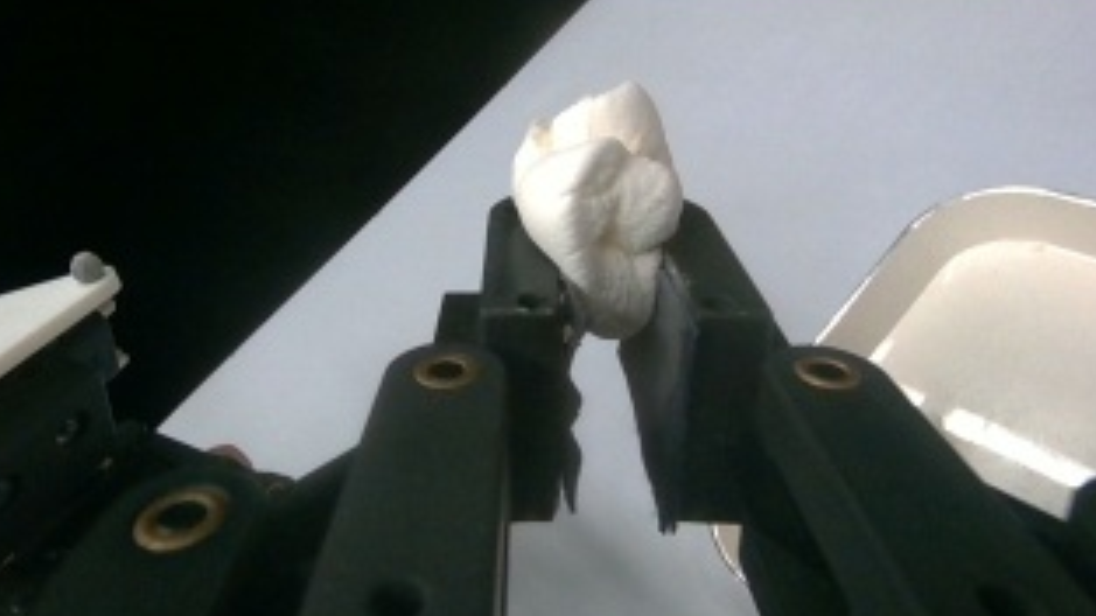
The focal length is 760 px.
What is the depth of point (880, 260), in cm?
24.7
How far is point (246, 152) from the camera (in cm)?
102.1
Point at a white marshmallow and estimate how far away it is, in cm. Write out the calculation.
Position in the image: (600, 201)
Edges: (540, 251), (678, 182)
Apparent size = sqrt((678 - 540)^2 + (251 - 182)^2) = 154 px
Real size: about 1.9 cm
Depth = focal length * real size / apparent size = 760 * 1.9 / 154 = 9.4 cm
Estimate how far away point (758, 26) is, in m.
0.41
